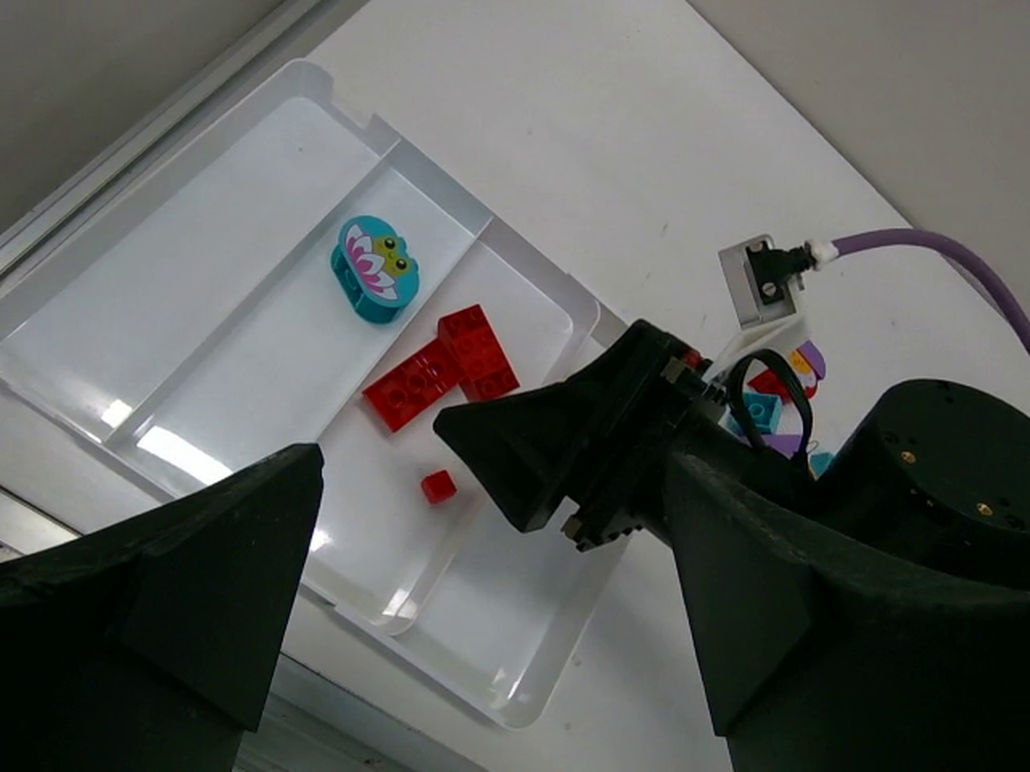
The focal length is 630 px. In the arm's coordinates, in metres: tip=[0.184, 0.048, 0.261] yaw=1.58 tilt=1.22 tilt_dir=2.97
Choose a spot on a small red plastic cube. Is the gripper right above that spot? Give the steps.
Small red plastic cube: at (436, 484)
Going straight down, the gripper lands at: (318, 535)
Offset right in the picture ≈ 0.067 m
Offset up in the picture ≈ 0.032 m
Picture right, in the arm's axes = (cos(yaw), sin(yaw)) = (cos(1.58), sin(1.58)) = (-0.009, 1.000)
Picture up, in the arm's axes = (-sin(yaw), cos(yaw)) = (-1.000, -0.009)
Move = offset right × picture right + offset up × picture up = 0.067 × (-0.009, 1.000) + 0.032 × (-1.000, -0.009) = (-0.033, 0.067) m
Target = tip + move = (0.184, 0.048) + (-0.033, 0.067) = (0.151, 0.115) m
Distance to move = √((-0.033)² + 0.067²) = 0.075 m
Lined up (within 0.02 m)? 0.075 ≥ 0.02, so no
